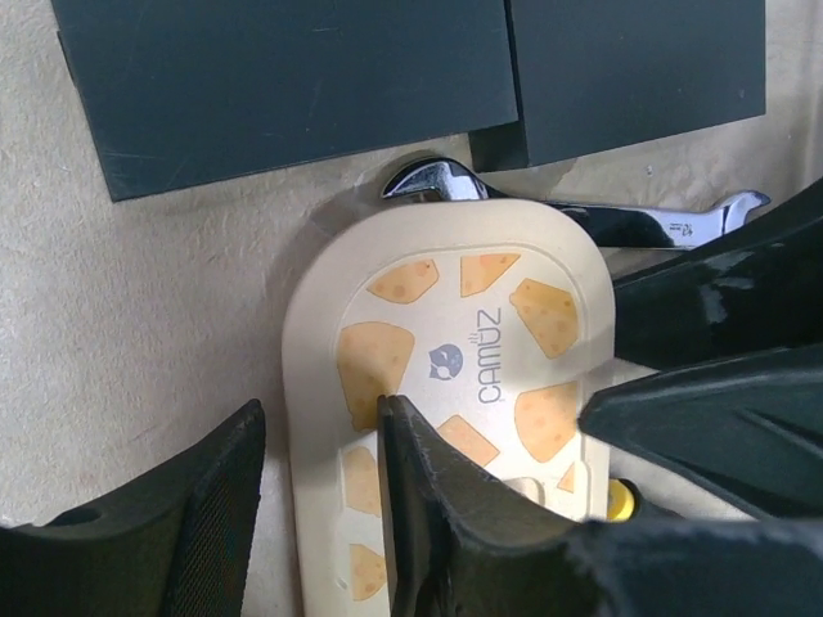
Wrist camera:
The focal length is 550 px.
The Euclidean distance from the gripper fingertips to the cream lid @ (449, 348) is 37 mm.
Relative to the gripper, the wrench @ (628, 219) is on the right.
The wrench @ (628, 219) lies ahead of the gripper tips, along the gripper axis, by 70 mm.
